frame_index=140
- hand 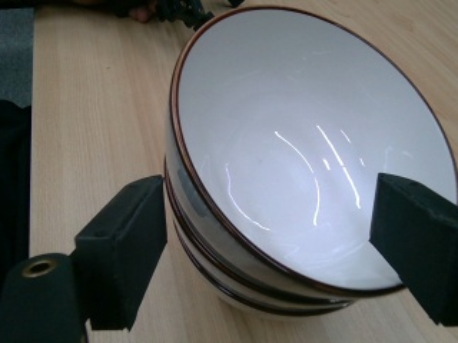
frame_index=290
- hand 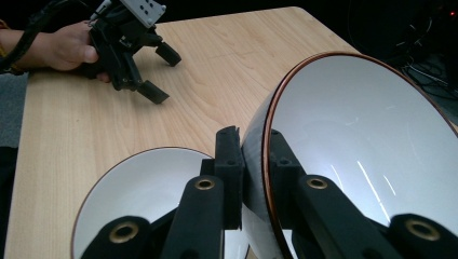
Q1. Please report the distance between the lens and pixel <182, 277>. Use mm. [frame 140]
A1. 194 millimeters

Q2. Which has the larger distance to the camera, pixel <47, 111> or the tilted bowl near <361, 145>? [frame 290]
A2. Pixel <47, 111>

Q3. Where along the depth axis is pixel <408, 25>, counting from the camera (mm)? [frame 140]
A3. 374 millimeters

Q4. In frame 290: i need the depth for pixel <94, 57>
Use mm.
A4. 309 millimeters

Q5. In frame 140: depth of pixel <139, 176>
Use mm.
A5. 235 millimeters

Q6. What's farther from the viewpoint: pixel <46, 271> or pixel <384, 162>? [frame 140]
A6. Pixel <384, 162>

